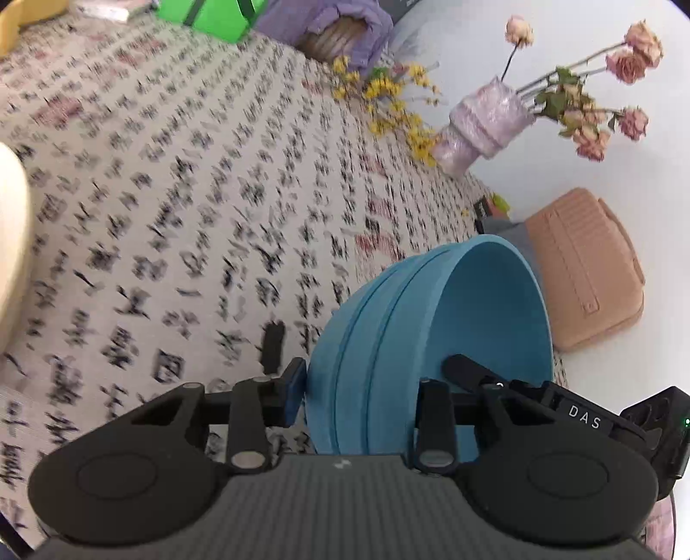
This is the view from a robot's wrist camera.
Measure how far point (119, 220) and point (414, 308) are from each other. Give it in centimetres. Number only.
20.9
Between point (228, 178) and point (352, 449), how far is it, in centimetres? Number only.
25.4
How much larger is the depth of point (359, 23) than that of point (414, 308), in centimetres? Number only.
76.6
